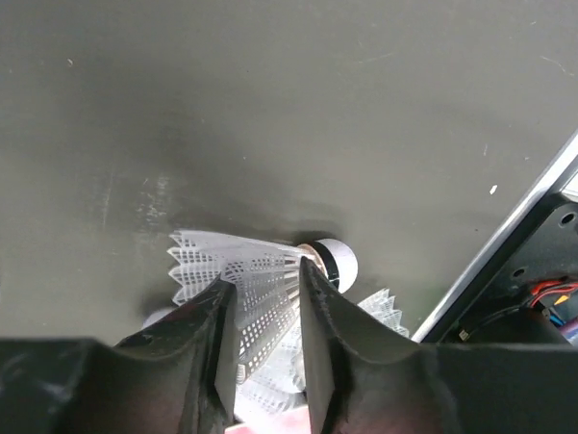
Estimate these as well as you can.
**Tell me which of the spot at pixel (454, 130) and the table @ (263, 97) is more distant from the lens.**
spot at pixel (454, 130)

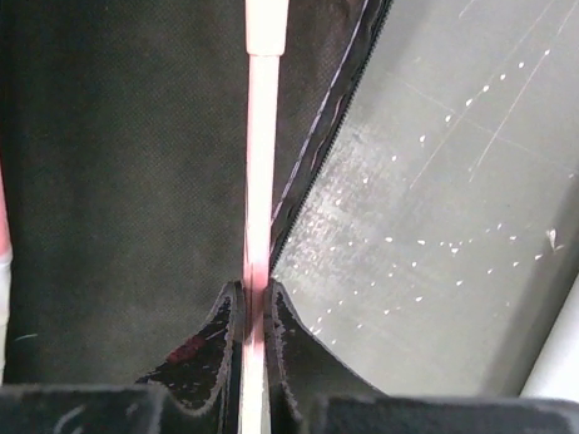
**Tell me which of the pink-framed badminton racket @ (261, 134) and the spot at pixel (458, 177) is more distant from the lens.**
spot at pixel (458, 177)

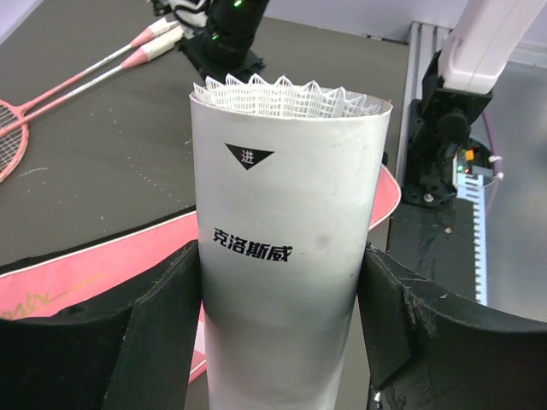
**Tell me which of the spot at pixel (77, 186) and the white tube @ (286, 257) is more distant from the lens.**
spot at pixel (77, 186)

